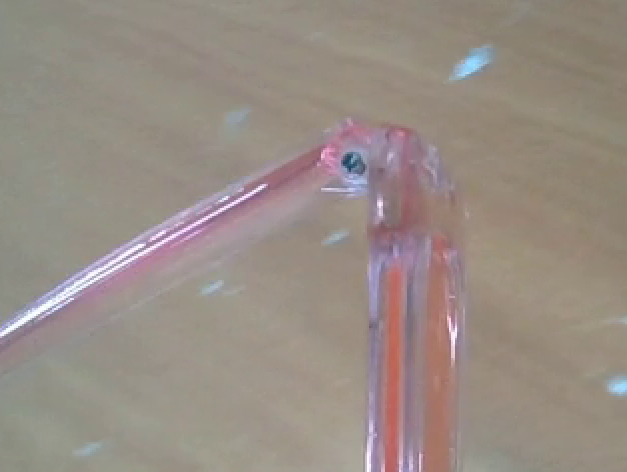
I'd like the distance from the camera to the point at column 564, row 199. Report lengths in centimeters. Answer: That's 22.1cm.
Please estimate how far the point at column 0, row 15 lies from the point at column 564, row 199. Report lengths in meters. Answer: The distance is about 0.295m.
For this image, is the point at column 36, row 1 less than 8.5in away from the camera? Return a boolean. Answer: false
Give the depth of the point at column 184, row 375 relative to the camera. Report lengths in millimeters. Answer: Looks like 286mm.
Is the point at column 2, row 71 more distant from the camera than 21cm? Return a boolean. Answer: true
